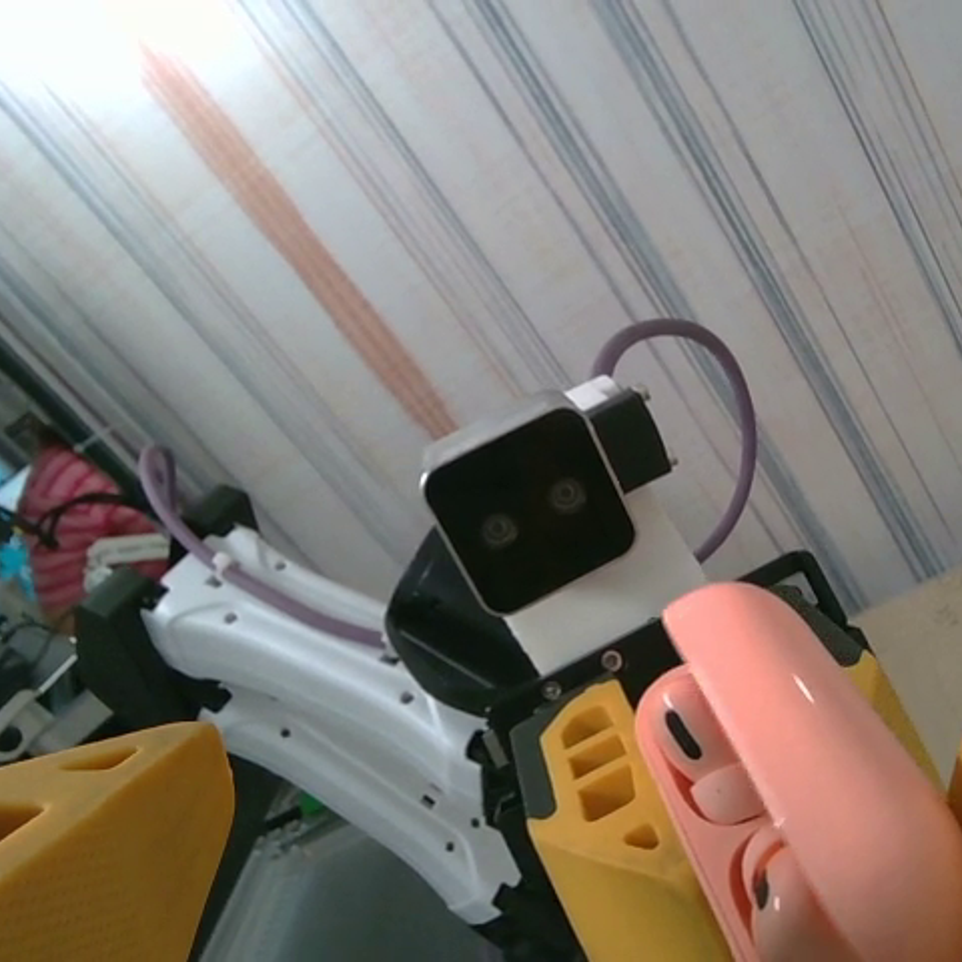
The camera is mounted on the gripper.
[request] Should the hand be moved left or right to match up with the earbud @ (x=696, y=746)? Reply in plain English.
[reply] The answer is right.
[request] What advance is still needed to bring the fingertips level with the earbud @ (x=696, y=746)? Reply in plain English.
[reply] 1.6 cm more.
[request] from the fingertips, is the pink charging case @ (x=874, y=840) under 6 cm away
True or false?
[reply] True.
